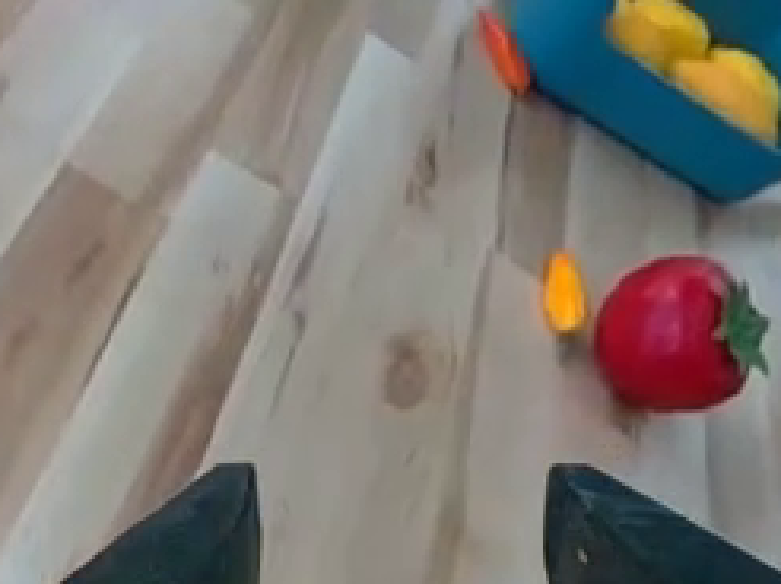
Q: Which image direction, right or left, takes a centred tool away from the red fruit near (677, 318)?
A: left
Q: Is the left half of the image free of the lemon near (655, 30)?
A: yes
